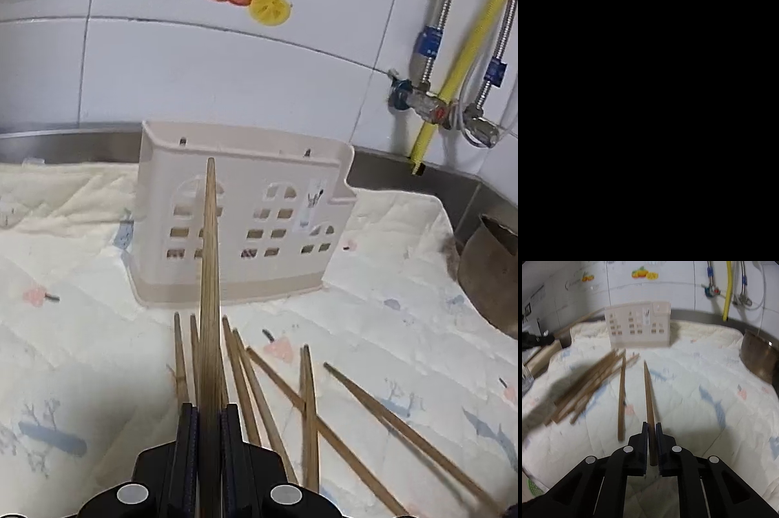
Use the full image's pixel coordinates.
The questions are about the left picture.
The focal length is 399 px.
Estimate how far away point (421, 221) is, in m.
0.523
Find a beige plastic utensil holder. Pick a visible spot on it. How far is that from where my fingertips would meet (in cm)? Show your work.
Where the fingertips would meet: at (209, 419), depth ≈ 13.1 cm
Beige plastic utensil holder: at (245, 220), depth ≈ 29.6 cm
Ahead = object depth − fingertip depth = 29.6 − 13.1 = 16.5 cm
Right of the fingertips ≈ 2.7 cm
Down from the fingertips ≈ -10.7 cm
Distance = √(ahead² + right² + down²) = √(16.5² + 2.7² + (-10.7)²) = 19.9 cm
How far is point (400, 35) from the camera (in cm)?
35.4
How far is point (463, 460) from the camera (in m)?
0.263
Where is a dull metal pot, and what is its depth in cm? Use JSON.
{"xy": [510, 280], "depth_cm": 37.6}
